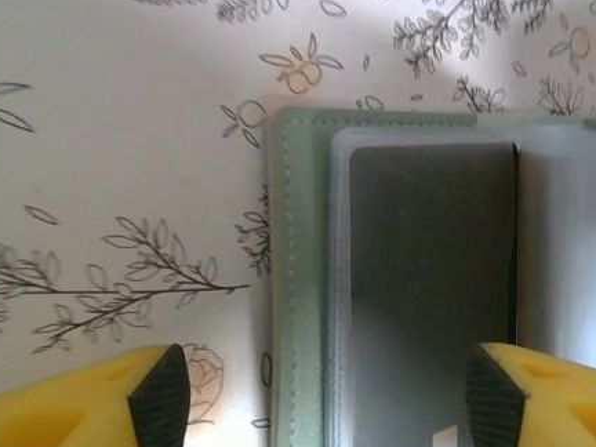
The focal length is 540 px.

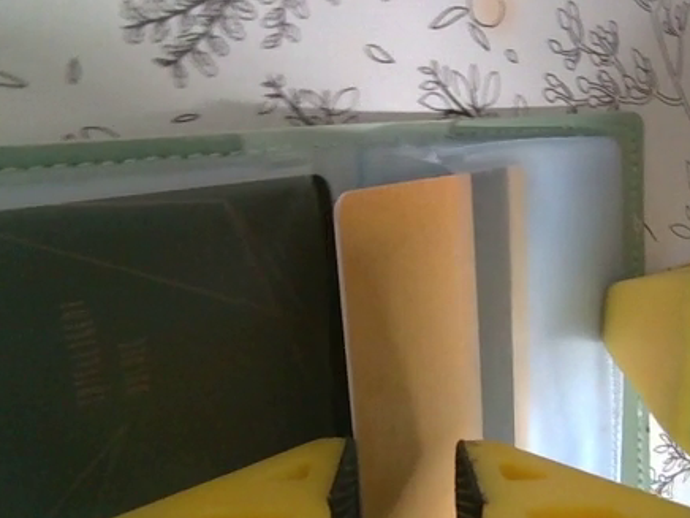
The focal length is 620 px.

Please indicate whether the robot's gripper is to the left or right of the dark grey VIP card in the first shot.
left
